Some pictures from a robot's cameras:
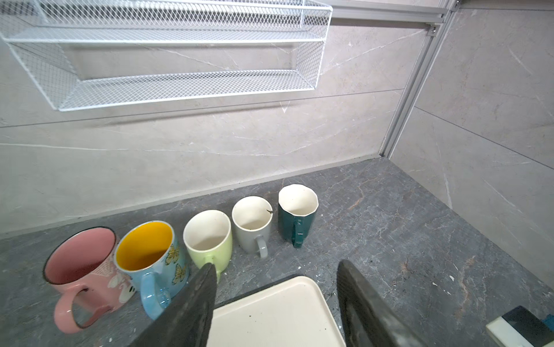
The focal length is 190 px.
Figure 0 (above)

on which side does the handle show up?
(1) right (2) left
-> 2
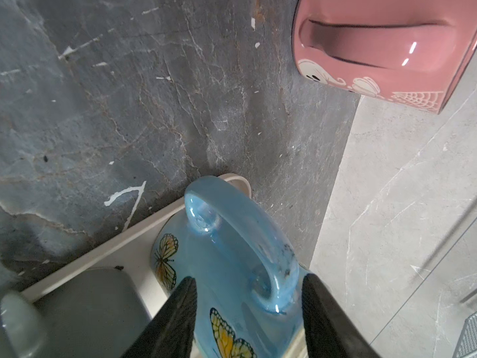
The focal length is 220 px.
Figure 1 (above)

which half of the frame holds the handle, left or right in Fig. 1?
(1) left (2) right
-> 2
